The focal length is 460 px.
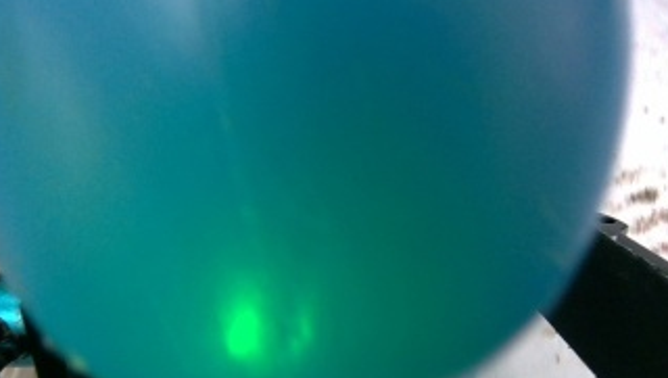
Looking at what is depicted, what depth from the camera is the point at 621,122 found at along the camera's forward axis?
0.215 meters

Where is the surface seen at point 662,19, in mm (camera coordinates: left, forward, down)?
(-172, 251, -88)

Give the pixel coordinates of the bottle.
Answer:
[278, 159]

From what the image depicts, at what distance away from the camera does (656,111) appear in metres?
0.216

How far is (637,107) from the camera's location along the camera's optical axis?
8.62 inches

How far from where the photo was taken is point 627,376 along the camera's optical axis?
0.076 meters

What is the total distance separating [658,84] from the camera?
0.740ft

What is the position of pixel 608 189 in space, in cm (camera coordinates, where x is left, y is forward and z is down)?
(-11.3, 19.5, 0.0)

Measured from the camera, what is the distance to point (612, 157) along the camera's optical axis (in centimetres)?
20.4

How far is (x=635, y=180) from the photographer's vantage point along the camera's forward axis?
19.6cm

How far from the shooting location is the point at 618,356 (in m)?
0.078
